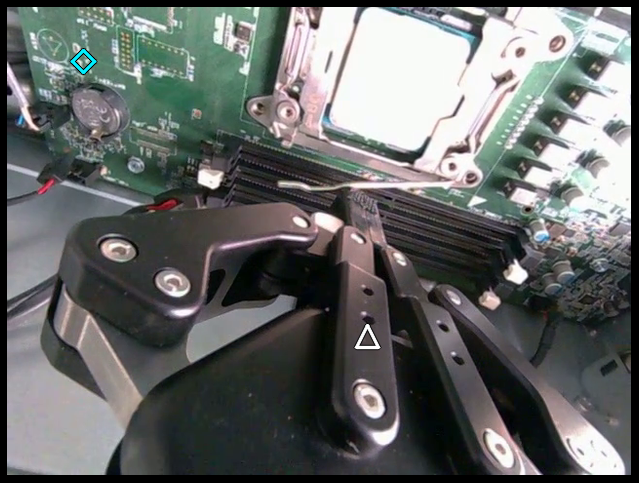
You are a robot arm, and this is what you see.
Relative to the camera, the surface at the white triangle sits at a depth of 79 mm.
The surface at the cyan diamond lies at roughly 153 mm from the camera.
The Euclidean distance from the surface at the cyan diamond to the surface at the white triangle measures 158 mm.
